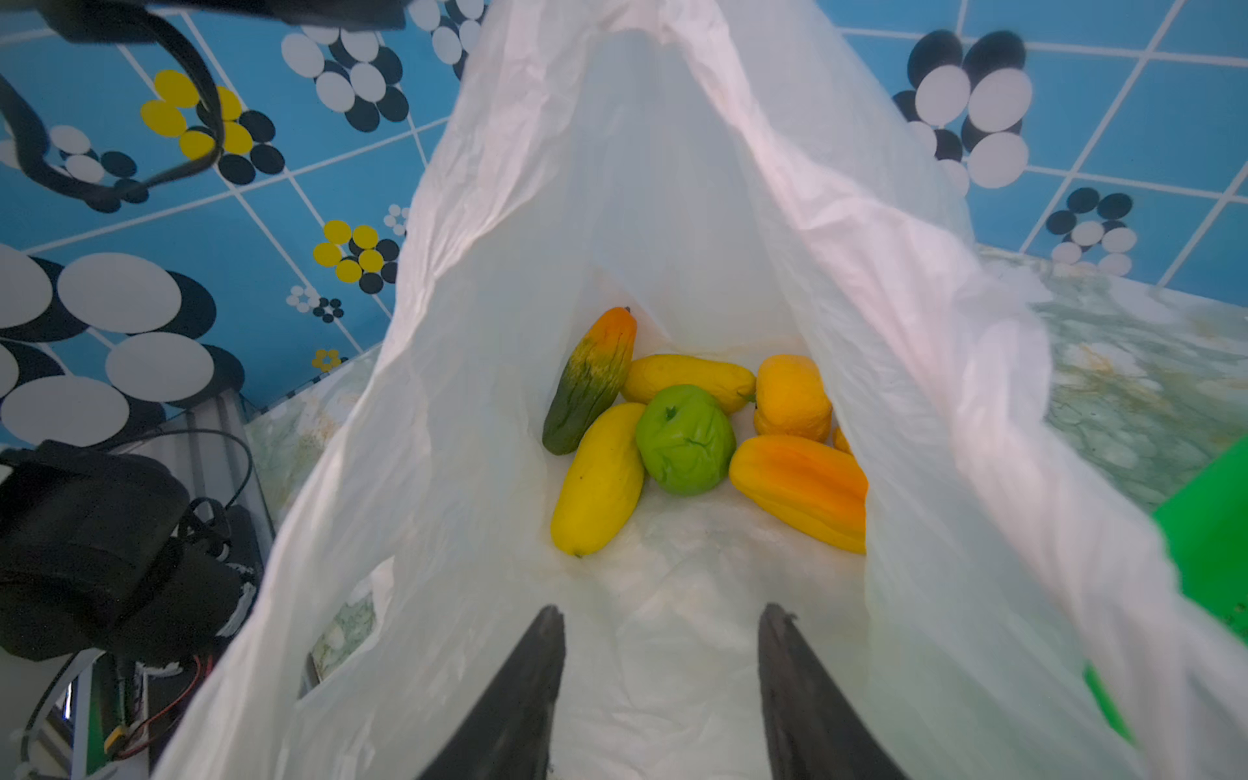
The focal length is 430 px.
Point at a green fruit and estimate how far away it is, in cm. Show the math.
Location: (686, 440)
Endpoints: (641, 455), (729, 424)
Size in the image = sqrt((729 - 641)**2 + (455 - 424)**2) = 93 px
True size ~ 6.7 cm
Depth = focal length * true size / size in the image = 430 * 6.7 / 93 = 31.0 cm
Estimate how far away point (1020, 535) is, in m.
0.063
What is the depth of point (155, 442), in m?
0.468
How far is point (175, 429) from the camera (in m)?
0.484
